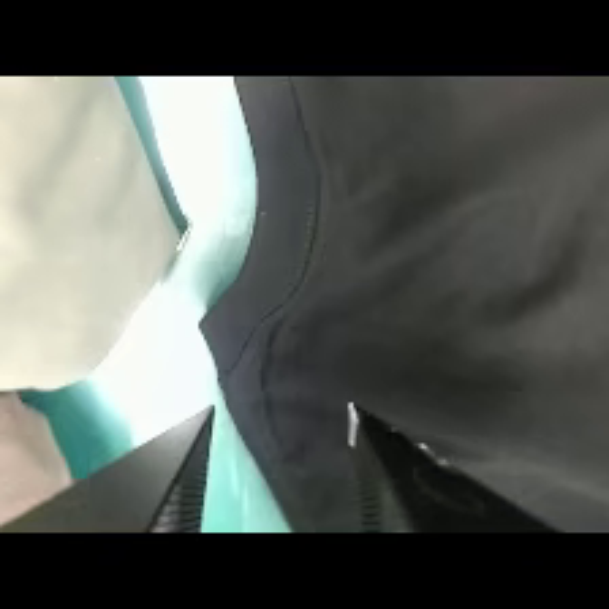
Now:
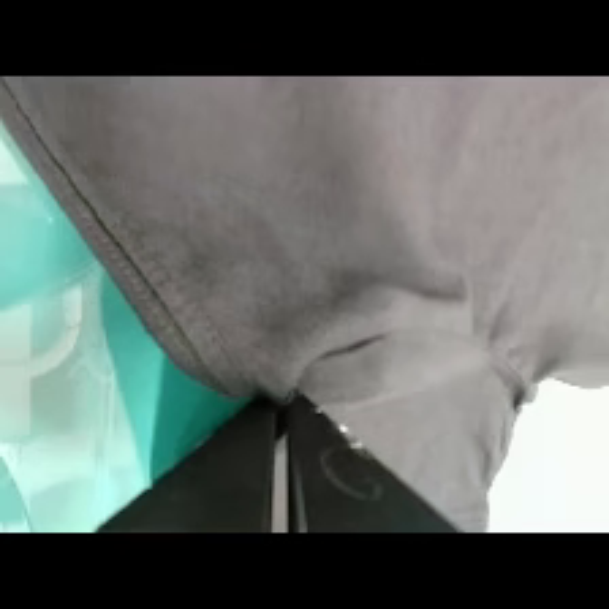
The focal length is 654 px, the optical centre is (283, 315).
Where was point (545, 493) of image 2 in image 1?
out of view
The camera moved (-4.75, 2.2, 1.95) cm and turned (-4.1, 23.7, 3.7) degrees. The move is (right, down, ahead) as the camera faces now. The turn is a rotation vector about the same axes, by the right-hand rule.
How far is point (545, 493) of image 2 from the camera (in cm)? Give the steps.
In image 1: out of view, so can't triangulate
Depth ≈ 40.7 cm
